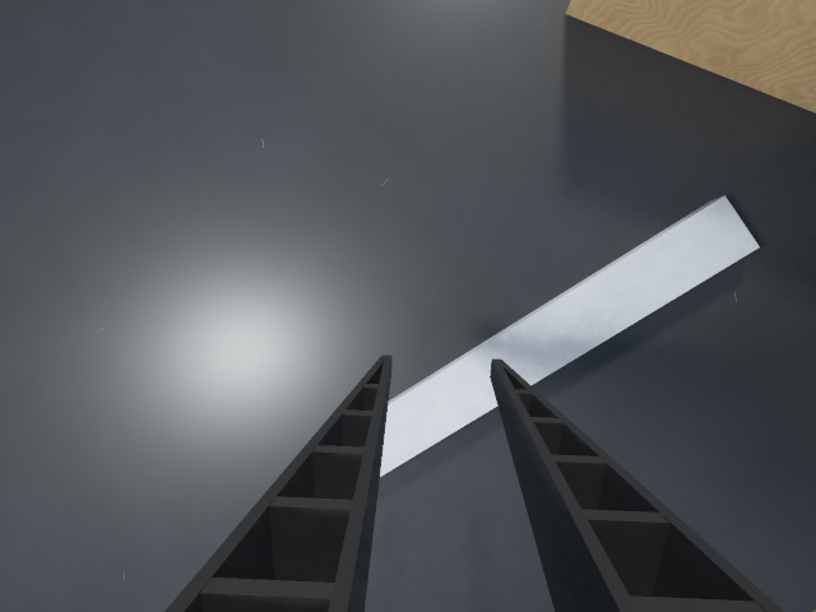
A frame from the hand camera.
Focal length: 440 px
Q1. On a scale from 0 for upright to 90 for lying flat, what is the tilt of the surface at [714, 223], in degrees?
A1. About 90 degrees

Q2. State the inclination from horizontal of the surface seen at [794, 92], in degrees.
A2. About 90 degrees

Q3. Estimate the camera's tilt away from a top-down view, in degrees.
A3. About 5 degrees

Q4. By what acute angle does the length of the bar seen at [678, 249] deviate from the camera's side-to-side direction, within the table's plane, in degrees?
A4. About 33 degrees

